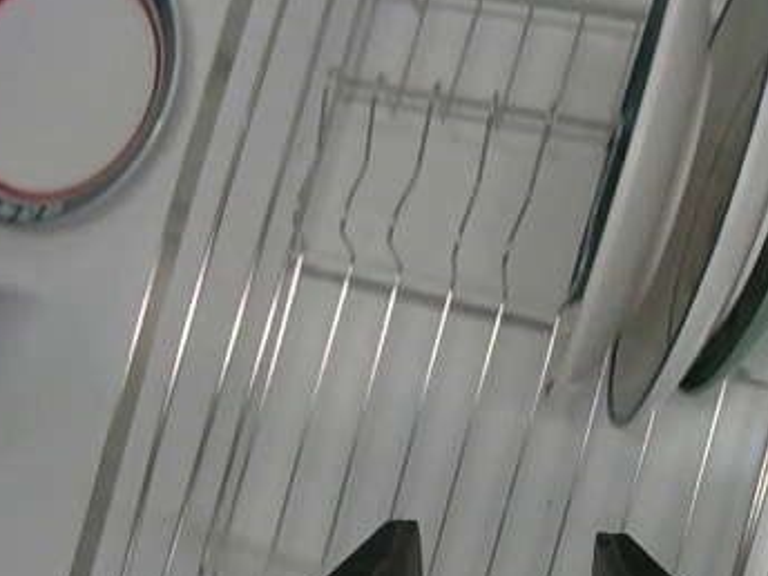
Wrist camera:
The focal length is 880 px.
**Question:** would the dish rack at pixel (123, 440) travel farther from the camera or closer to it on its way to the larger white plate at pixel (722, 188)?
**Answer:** closer

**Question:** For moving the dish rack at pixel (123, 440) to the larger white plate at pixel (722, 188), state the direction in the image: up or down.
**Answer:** up

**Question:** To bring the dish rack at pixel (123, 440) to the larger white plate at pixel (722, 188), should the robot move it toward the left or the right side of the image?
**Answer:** right

